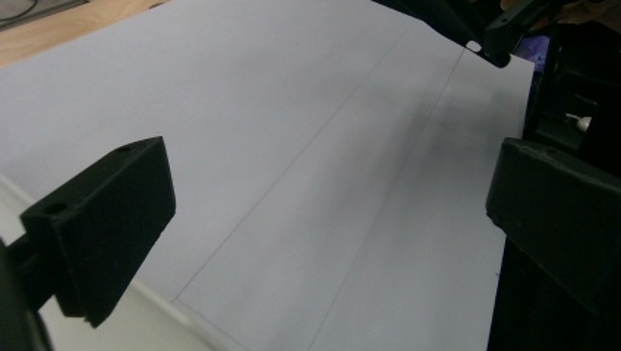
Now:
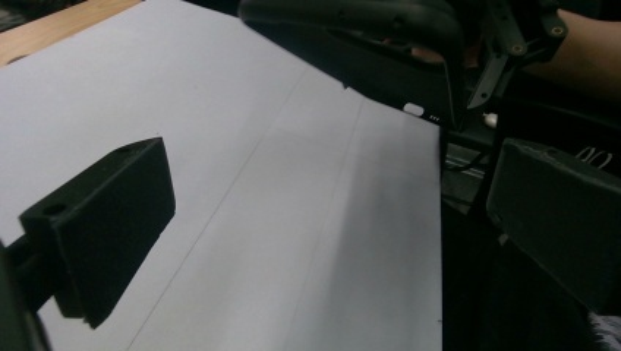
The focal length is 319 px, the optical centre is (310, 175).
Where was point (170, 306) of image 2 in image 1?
[267, 209]
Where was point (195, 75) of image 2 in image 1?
[297, 33]
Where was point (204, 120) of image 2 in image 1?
[302, 72]
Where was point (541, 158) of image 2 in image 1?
on the gripper
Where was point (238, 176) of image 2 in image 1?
[328, 122]
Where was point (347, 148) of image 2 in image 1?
[430, 115]
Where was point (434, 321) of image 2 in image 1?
[493, 273]
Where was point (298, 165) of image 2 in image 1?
[381, 122]
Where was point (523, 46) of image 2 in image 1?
moved
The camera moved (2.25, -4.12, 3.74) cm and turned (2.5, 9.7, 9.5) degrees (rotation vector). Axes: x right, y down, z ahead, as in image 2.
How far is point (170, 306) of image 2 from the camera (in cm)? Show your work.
In image 1: (267, 209)
Lens distortion: small
Corrected for the turn = (267, 209) rotated by (-2.5, -9.7, -9.5) degrees = (218, 236)
Disparity in y = 236 − 306 = -70 px
Pixels from centre = 236 − 175 = 61 px
Depth = (focal length × move down − pixels from centre × move ahead) ÷ disparity = (319 × (-4.12) − 61 × 3.74) ÷ (-70) = (-1314.28 − 228.14) ÷ (-70) = -1542.42 ÷ (-70) = 22.0 cm
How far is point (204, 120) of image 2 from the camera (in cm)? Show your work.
In image 1: (302, 72)
Lens distortion: small
Corrected for the turn = (302, 72) rotated by (-2.5, -9.7, -9.5) degrees = (232, 92)
Disparity in x = 232 − 204 = 28 px
Pixels from centre = 232 − 310 = -78 px
Depth = (focal length × move right − pixels from centre × move ahead) ÷ disparity = (319 × 2.25 − (-78) × 3.74) ÷ 28 = (717.75 − (-291.72)) ÷ 28 = 1009.47 ÷ 28 = 36.1 cm
